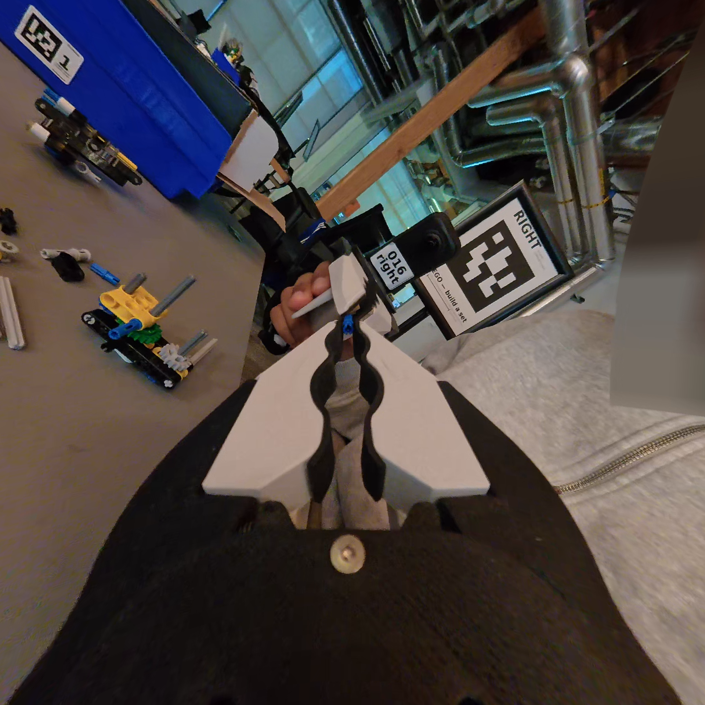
Which is closer to where the photo was taken from, the point at (303, 378) or the grey table at (114, 438)? -> The point at (303, 378)
Calculate the distance from the grey table at (114, 438) to the point at (510, 259). -> 76.6 centimeters
Please tell me the depth of the point at (510, 259) as seen from the camera. -> 68.1 centimeters
Give the depth of the point at (44, 86) relative to the camera. -> 27.1 centimeters
What's farther from the viewpoint: the point at (594, 243) or the point at (172, 241)? -> The point at (594, 243)
Estimate how far from the lens the point at (496, 429) is. -> 7.9 centimeters
